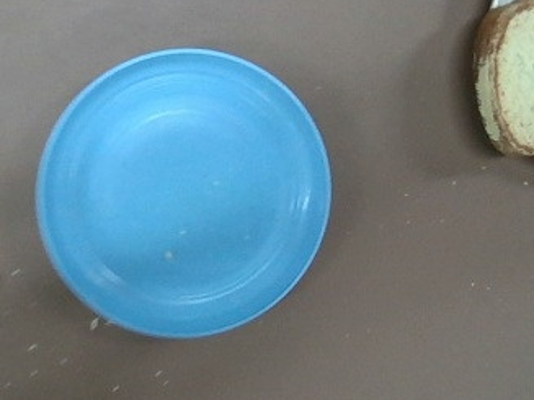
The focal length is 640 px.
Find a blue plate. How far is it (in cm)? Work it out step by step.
Location: (185, 180)
Endpoints: (38, 193), (329, 193)
Size in the image = 329 - 38 = 291 px
True size ≈ 19.9 cm
Depth = focal length · true size / size in the image = 640 · 19.9 / 291 = 43.8 cm
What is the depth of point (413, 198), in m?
0.47
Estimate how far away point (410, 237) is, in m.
0.48
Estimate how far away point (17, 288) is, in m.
0.46
